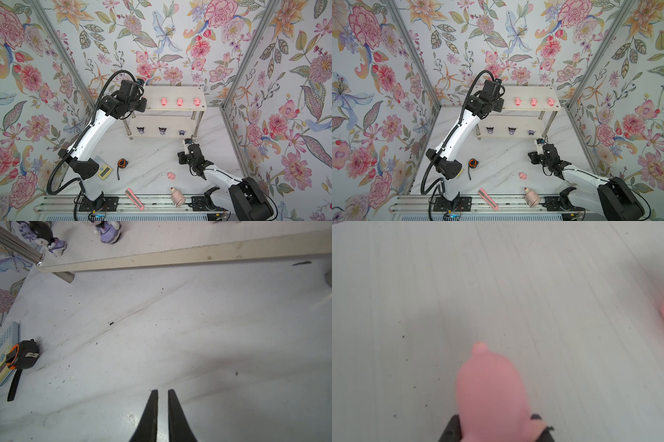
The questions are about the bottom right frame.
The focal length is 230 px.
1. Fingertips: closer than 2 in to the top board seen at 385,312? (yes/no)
No
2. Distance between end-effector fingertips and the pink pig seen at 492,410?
Roughly 2 cm
